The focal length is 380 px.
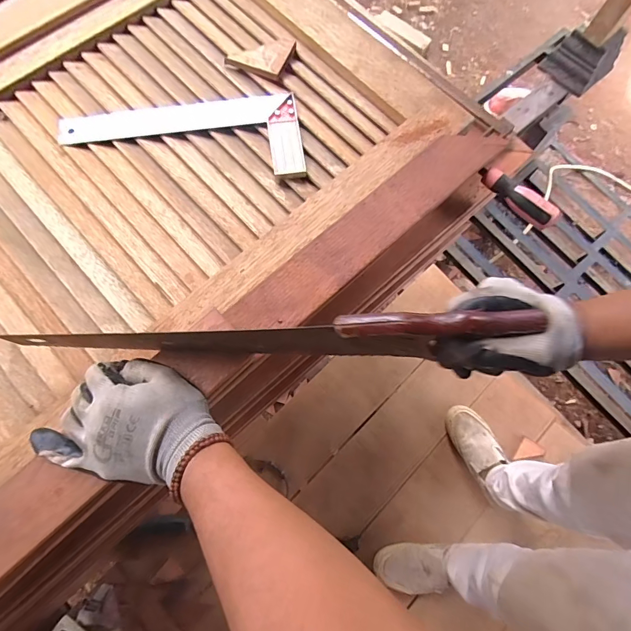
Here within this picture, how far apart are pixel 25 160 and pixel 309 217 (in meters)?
0.367

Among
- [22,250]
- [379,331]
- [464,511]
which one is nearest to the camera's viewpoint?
[379,331]

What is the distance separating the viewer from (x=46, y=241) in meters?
0.450

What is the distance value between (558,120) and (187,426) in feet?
6.370

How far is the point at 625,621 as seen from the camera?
1.410 feet

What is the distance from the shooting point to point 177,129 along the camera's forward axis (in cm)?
49.8

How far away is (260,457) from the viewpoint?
3.379 feet

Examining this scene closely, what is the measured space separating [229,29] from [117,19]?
0.493 feet

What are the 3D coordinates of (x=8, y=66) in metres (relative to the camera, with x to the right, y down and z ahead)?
(-0.404, -0.328, 0.502)

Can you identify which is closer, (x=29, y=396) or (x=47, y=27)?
(x=29, y=396)

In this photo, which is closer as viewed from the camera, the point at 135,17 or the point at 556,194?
the point at 135,17

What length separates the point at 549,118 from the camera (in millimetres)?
1542

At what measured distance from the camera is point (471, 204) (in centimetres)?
52.1

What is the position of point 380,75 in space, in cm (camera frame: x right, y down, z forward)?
(8.8, -32.4, 51.4)

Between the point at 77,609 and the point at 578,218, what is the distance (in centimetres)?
247.6

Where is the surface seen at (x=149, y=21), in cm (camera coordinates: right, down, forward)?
(-23.7, -42.1, 54.6)

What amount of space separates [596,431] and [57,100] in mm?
2229

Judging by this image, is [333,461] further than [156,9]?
Yes

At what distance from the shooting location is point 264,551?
22.9 centimetres

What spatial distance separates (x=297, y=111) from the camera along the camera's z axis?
1.661 feet

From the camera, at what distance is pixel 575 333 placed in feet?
0.995

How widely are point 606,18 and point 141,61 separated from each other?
146.9cm

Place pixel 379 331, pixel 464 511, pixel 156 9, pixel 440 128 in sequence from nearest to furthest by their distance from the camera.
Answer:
pixel 379 331
pixel 440 128
pixel 156 9
pixel 464 511
